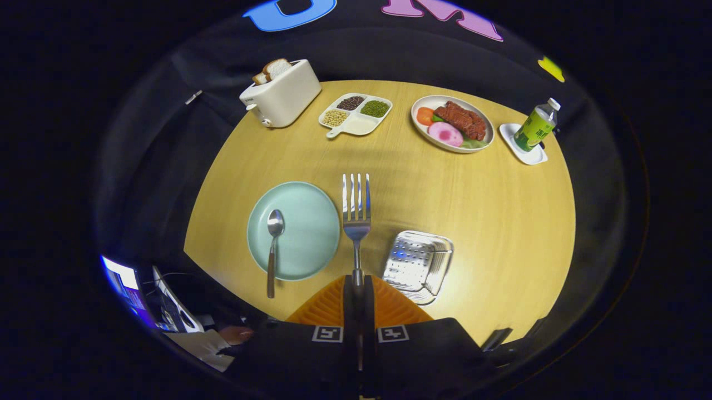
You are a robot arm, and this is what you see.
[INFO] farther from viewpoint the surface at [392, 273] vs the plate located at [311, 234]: the plate located at [311, 234]
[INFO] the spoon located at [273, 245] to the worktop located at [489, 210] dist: 41.7 centimetres
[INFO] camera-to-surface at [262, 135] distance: 44.9 centimetres
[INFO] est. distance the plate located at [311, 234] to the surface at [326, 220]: 4.1 centimetres
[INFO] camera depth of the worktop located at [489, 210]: 28.3 centimetres
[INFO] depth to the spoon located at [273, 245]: 31.1 centimetres
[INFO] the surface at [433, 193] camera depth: 31.3 centimetres
